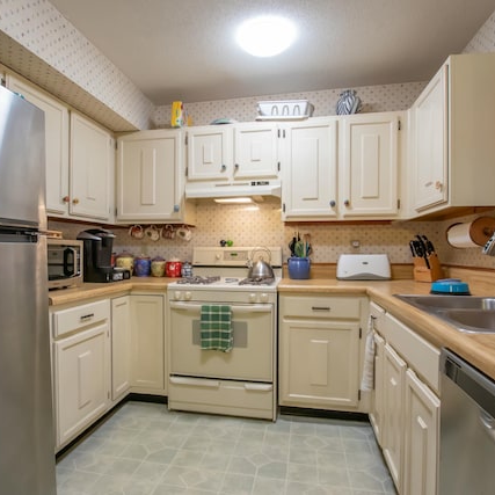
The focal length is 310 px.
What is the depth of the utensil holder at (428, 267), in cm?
213.9
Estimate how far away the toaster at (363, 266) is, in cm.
231.8
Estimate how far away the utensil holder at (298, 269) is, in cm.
239.5
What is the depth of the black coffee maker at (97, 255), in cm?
214.5
